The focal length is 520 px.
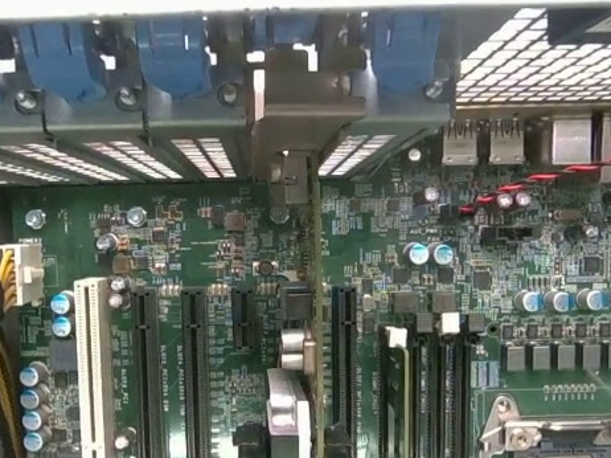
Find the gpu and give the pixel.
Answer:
(292, 407)

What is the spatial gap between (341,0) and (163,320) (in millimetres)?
171

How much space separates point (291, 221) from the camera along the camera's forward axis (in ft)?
0.704

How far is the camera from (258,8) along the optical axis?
6.4cm

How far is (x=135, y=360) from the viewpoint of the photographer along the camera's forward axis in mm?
208

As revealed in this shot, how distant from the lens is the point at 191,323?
0.203 meters

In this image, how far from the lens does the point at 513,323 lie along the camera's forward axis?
8.68 inches

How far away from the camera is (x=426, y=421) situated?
21.7 cm

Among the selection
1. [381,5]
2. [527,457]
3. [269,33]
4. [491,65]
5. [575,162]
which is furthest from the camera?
[527,457]

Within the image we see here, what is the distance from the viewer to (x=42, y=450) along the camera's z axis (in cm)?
20.3

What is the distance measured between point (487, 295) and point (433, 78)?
0.136 meters

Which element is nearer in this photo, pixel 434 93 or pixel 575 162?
pixel 434 93

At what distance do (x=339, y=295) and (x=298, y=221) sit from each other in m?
0.034

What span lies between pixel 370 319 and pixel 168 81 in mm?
146

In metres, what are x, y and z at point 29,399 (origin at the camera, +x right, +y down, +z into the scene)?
(-0.112, 0.069, 0.197)

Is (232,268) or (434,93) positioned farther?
(232,268)

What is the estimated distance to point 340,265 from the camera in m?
0.216

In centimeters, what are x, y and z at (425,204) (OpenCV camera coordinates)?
(4.8, -1.0, 21.8)
